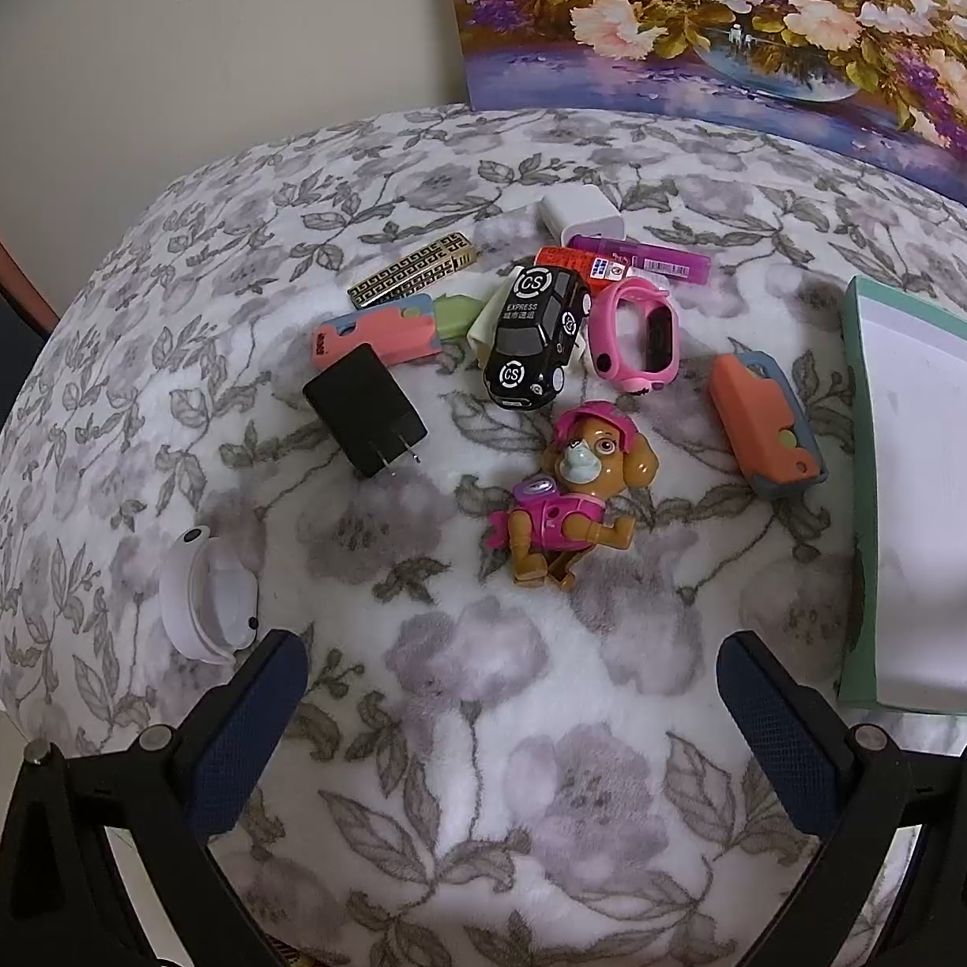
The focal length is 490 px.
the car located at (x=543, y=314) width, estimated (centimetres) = 3
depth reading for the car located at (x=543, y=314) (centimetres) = 19
